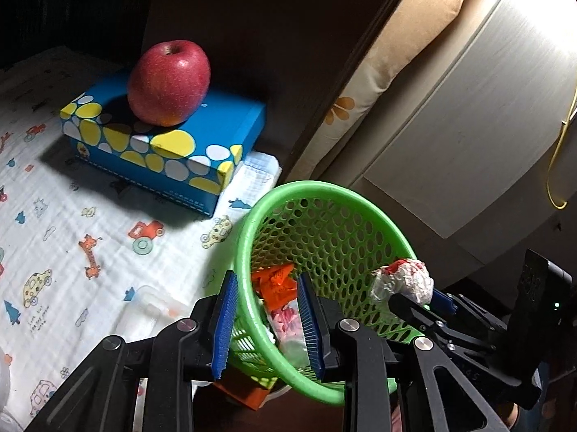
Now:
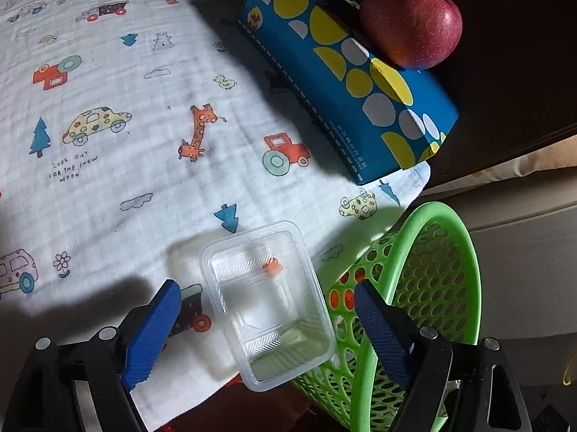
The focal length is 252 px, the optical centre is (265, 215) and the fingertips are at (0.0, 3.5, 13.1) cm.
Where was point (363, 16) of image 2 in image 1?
[133, 111]
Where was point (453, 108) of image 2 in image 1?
[254, 104]
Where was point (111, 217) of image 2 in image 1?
[74, 333]
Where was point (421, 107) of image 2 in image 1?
[205, 143]
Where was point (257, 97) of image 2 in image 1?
[113, 208]
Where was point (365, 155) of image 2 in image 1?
[196, 199]
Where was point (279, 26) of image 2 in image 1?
[96, 151]
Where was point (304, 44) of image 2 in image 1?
[114, 156]
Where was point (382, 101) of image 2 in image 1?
[173, 164]
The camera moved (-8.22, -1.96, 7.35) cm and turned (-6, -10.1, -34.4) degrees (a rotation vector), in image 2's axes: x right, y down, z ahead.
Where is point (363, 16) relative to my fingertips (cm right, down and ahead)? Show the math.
In image 1: (133, 111)
Lens distortion: too large to triangulate
Depth ~ 13.4 cm
Right of the camera ~ 7.4 cm
Down from the camera ~ -14.9 cm
From the fingertips = (right, down, depth) - fingertips = (7.4, -14.9, 13.4) - (0.0, 3.5, 13.1) = (7.4, -18.4, 0.3) cm
Between the fingers? no
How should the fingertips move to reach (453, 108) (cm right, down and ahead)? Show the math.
In image 1: (254, 104)
Lens distortion: too large to triangulate
Depth ~ 19.8 cm
Right of the camera ~ 20.3 cm
Down from the camera ~ -11.6 cm
From the fingertips = (right, down, depth) - fingertips = (20.3, -11.6, 19.8) - (0.0, 3.5, 13.1) = (20.3, -15.1, 6.7) cm
Between the fingers? no
